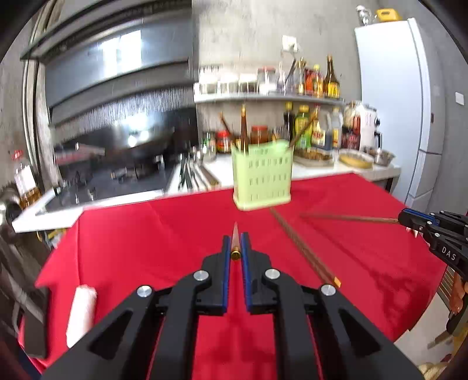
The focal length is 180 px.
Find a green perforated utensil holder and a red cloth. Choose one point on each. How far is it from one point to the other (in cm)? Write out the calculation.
Green perforated utensil holder: pixel (262, 173), depth ≈ 39.4 cm
Red cloth: pixel (116, 250), depth ≈ 30.5 cm
Difference in the image plane ≈ 34.7 cm
Depth difference = 39.4 − 30.5 = 8.9 cm
Distance = √(difference in the image plane² + depth difference²) = √(34.7² + 8.9²) = 35.8 cm
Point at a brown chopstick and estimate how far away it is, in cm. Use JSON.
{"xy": [327, 277], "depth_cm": 23.0}
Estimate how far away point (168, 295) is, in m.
0.066
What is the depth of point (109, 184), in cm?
61.2
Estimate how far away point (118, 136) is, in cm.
76.2
